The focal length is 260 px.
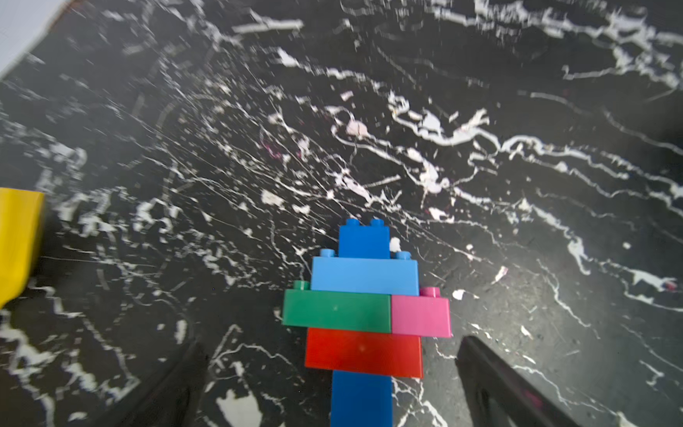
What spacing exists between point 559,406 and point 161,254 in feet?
0.94

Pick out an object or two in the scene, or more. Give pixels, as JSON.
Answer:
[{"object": "spoon", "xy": [4, 245]}]

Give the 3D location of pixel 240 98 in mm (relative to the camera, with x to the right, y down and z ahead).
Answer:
(-100, -107, 252)

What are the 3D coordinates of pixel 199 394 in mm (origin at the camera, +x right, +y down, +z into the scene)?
(-50, 59, 92)

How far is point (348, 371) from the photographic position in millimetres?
143

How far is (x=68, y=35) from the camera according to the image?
321mm

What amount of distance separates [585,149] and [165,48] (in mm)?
418

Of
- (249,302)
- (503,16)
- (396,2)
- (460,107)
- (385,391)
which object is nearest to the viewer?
(385,391)

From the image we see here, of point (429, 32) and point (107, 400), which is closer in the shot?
point (107, 400)

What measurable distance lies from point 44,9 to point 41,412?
46.8 centimetres

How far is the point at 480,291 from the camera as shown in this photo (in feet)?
0.58

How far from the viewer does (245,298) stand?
19.3 centimetres

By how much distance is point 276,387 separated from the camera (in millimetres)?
173

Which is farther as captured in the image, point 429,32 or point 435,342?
point 429,32

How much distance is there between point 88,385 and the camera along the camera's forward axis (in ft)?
0.61

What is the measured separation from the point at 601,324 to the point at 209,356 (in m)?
0.25

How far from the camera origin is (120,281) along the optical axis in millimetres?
209

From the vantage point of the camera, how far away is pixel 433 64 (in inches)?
9.29
